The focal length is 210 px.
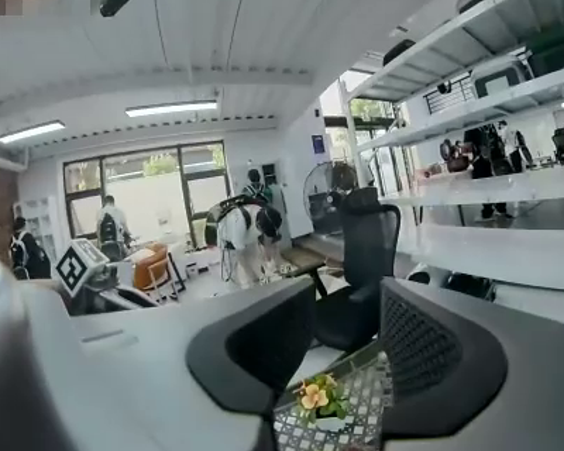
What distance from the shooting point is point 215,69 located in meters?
2.336

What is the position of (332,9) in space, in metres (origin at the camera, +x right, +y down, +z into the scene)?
(0.320, -2.006, 1.319)

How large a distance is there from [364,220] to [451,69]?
4.095ft

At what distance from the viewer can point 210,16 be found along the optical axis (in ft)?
4.589

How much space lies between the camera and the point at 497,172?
1.541 meters

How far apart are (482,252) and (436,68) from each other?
1229mm

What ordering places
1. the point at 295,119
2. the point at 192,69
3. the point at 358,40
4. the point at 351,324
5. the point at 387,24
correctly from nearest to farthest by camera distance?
1. the point at 351,324
2. the point at 387,24
3. the point at 358,40
4. the point at 192,69
5. the point at 295,119

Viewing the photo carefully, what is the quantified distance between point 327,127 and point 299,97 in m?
1.677

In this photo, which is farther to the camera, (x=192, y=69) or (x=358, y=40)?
(x=192, y=69)

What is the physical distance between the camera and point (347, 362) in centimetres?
63.5

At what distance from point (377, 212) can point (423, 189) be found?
1.516 feet

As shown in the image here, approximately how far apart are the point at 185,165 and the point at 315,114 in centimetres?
315.9

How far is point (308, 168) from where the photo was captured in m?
4.604

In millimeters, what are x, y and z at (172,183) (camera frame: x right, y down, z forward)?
(-2357, -789, 4518)

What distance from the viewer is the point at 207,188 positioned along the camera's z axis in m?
4.754

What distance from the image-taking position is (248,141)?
14.465 ft

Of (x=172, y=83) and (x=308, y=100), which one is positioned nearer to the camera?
(x=172, y=83)

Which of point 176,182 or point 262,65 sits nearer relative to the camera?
point 262,65

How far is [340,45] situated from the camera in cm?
188.6

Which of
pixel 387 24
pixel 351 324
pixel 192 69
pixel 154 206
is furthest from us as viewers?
pixel 154 206

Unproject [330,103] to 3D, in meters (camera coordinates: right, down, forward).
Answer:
(1.090, -3.030, 4.623)

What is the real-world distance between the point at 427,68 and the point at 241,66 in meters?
2.328

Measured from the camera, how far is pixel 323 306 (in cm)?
138.2
